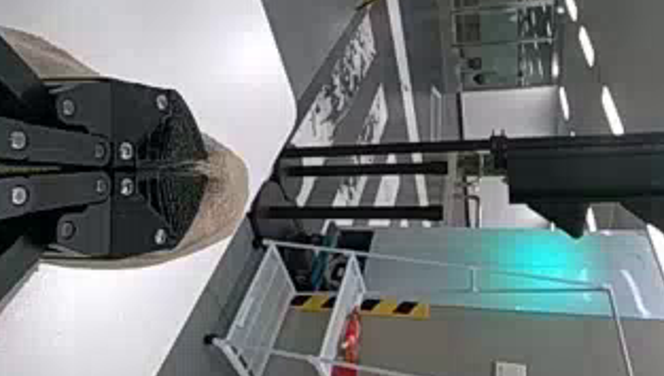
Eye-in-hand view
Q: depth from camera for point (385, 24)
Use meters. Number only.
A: 4.603
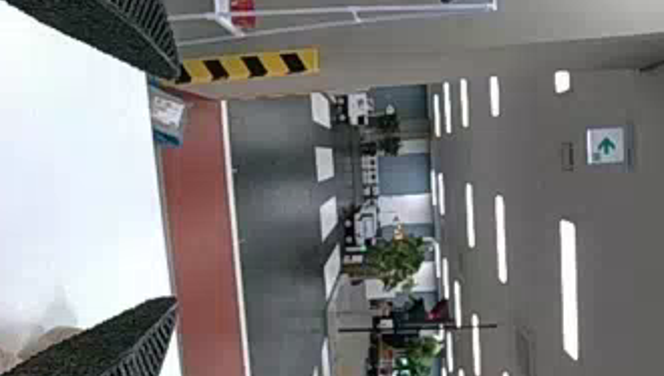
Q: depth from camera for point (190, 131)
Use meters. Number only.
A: 2.552
